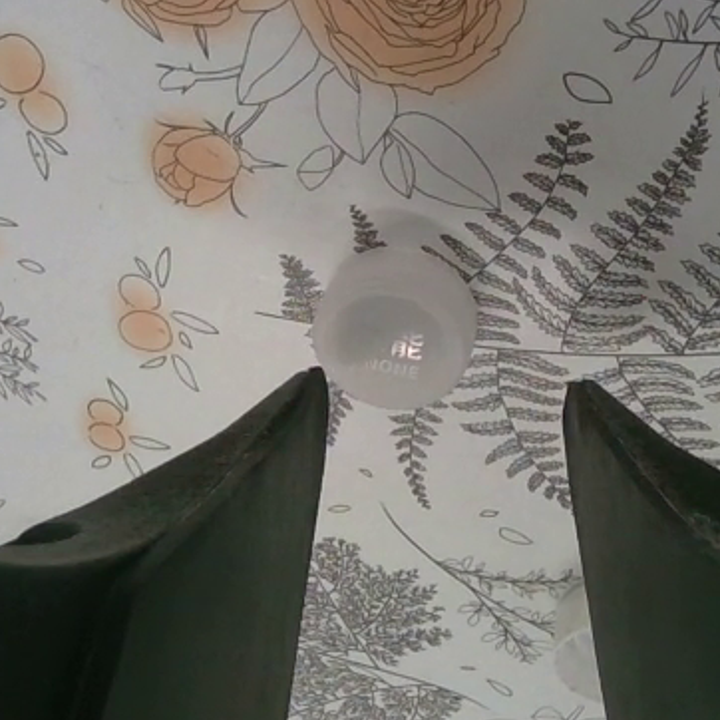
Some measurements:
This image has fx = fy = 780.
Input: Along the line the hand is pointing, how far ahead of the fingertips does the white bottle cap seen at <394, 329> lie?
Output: 13 mm from the fingertips.
